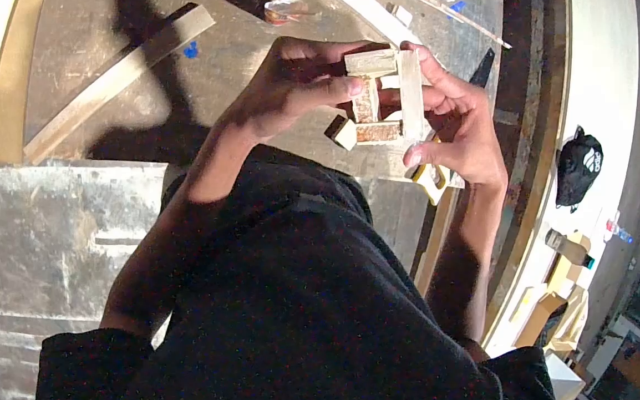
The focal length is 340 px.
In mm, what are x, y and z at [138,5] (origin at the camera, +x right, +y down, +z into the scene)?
(-277, -320, 432)

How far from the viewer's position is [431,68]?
0.27 metres

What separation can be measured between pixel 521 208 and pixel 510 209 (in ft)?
0.25

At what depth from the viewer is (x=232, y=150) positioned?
293 mm

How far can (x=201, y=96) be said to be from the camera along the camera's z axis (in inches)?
20.52

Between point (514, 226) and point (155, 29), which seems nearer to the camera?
point (155, 29)

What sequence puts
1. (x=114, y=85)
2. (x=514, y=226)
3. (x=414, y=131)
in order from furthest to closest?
(x=514, y=226), (x=114, y=85), (x=414, y=131)

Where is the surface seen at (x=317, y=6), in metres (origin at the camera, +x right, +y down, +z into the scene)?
(0.009, -0.343, 0.544)

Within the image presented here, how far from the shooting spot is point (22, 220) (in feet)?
3.19

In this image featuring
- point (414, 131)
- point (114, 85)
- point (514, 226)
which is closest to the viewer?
point (414, 131)

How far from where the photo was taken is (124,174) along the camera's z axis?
1.13 m

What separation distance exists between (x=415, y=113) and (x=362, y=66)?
5.6 cm

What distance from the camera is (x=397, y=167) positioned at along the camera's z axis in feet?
2.31

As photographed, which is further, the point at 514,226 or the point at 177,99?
the point at 514,226

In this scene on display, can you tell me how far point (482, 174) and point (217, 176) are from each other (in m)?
0.24

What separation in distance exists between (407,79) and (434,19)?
0.51 metres

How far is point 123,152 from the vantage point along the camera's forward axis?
49.8 cm

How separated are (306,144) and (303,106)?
1.157ft

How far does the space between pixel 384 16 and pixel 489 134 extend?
1.378ft

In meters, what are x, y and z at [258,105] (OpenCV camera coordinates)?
(-0.048, -0.076, 0.266)

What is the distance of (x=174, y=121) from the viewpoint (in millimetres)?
518

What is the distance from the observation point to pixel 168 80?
1.623 feet
